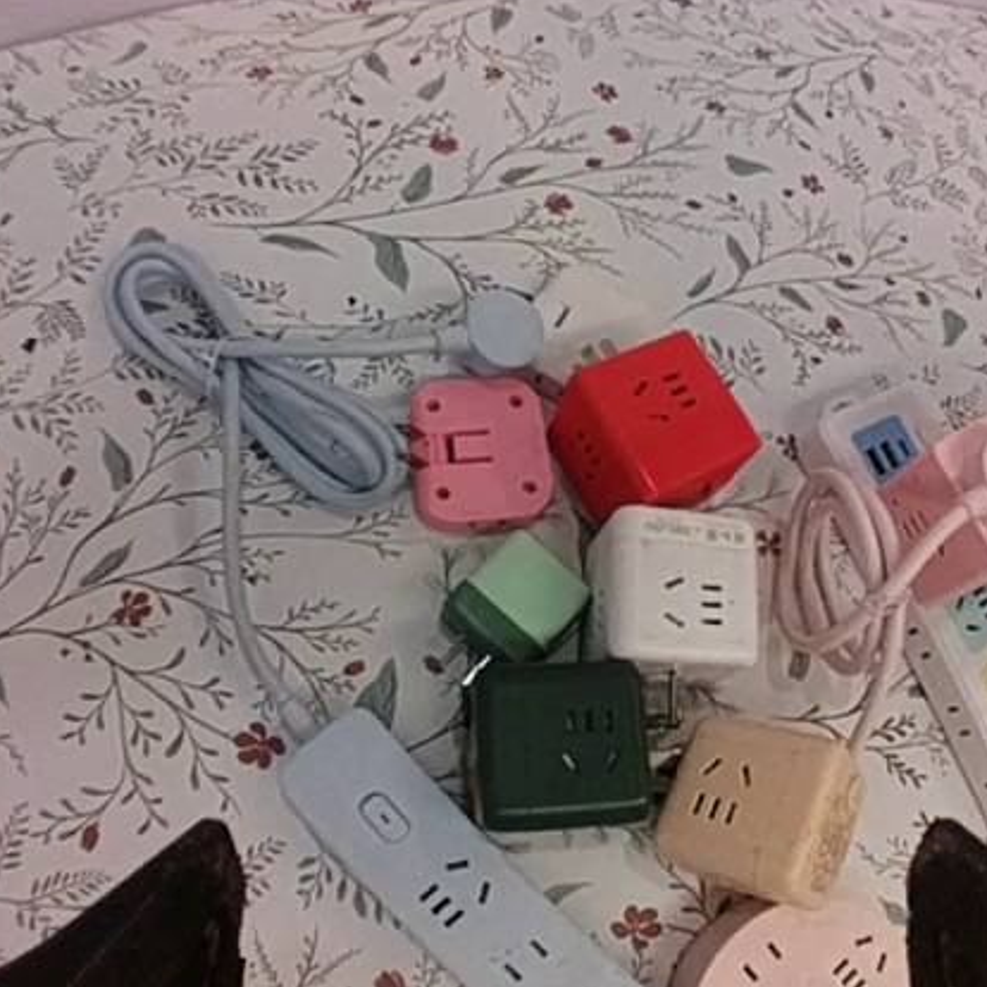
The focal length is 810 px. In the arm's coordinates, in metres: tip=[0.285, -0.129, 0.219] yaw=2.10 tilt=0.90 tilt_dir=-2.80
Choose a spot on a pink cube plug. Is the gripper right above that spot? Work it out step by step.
Pink cube plug: pixel (482, 478)
Going straight down, the gripper lands at: (452, 843)
Gap right in the image ≈ 0.006 m
Gap up in the image ≈ 0.146 m
Image right, in the arm's axes = (cos(yaw), sin(yaw)) = (cos(2.10), sin(2.10)) = (-0.505, 0.863)
Image up, in the arm's axes = (-sin(yaw), cos(yaw)) = (-0.863, -0.505)
Move = gap right × image right + gap up × image up = 0.006 × (-0.505, 0.863) + 0.146 × (-0.863, -0.505) = (-0.129, -0.069) m
Target = tip + move = (0.285, -0.129) + (-0.129, -0.069) = (0.156, -0.198) m
Distance to move = √((-0.129)² + (-0.069)²) = 0.146 m
Lined up (within 0.02 m)? 0.146 ≥ 0.02, so no
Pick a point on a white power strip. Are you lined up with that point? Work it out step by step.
White power strip: pixel (368, 799)
Going straight down, the gripper lands at: (452, 843)
Gap right in the image ≈ -0.030 m
Gap up in the image ≈ 0.014 m
Image right, in the arm's axes = (cos(yaw), sin(yaw)) = (cos(2.10), sin(2.10)) = (-0.505, 0.863)
Image up, in the arm's axes = (-sin(yaw), cos(yaw)) = (-0.863, -0.505)
Move = gap right × image right + gap up × image up = -0.030 × (-0.505, 0.863) + 0.014 × (-0.863, -0.505) = (0.003, -0.033) m
Target = tip + move = (0.285, -0.129) + (0.003, -0.033) = (0.288, -0.162) m
Distance to move = √(0.003² + (-0.033)²) = 0.033 m
Lined up (within 0.02 m)? 0.033 ≥ 0.02, so no
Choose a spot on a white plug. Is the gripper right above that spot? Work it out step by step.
White plug: pixel (668, 573)
Going straight down, the gripper lands at: (452, 843)
Gap right in the image ≈ 0.070 m
Gap up in the image ≈ 0.096 m
Image right, in the arm's axes = (cos(yaw), sin(yaw)) = (cos(2.10), sin(2.10)) = (-0.505, 0.863)
Image up, in the arm's axes = (-sin(yaw), cos(yaw)) = (-0.863, -0.505)
Move = gap right × image right + gap up × image up = 0.070 × (-0.505, 0.863) + 0.096 × (-0.863, -0.505) = (-0.118, 0.012) m
Target = tip + move = (0.285, -0.129) + (-0.118, 0.012) = (0.167, -0.117) m
Distance to move = √((-0.118)² + 0.012²) = 0.119 m
Lined up (within 0.02 m)? 0.119 ≥ 0.02, so no
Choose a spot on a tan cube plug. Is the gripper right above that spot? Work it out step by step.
Tan cube plug: pixel (764, 799)
Going straight down, the gripper lands at: (452, 843)
Gap right in the image ≈ 0.100 m
Gap up in the image ≈ 0.014 m
Image right, in the arm's axes = (cos(yaw), sin(yaw)) = (cos(2.10), sin(2.10)) = (-0.505, 0.863)
Image up, in the arm's axes = (-sin(yaw), cos(yaw)) = (-0.863, -0.505)
Move = gap right × image right + gap up × image up = 0.100 × (-0.505, 0.863) + 0.014 × (-0.863, -0.505) = (-0.063, 0.079) m
Target = tip + move = (0.285, -0.129) + (-0.063, 0.079) = (0.222, -0.050) m
Distance to move = √((-0.063)² + 0.079²) = 0.101 m
Lined up (within 0.02 m)? 0.101 ≥ 0.02, so no
